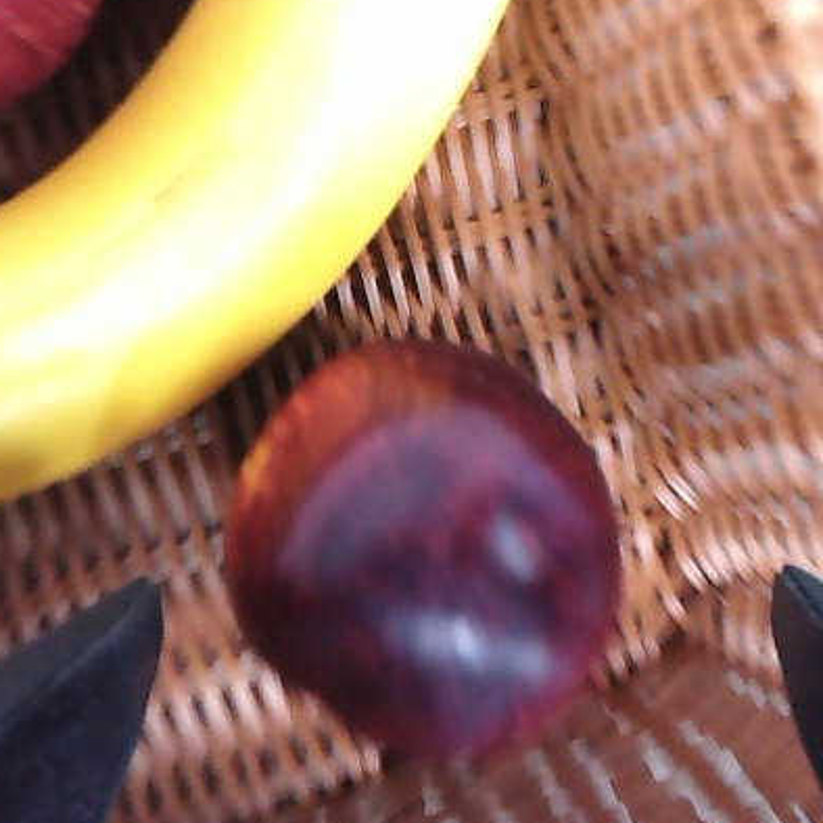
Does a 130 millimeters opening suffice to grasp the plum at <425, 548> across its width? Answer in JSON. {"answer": true}
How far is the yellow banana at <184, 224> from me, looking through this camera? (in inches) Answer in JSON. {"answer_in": 5.4}
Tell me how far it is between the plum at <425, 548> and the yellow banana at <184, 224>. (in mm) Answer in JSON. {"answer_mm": 58}
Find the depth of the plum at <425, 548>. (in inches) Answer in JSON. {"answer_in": 4.8}
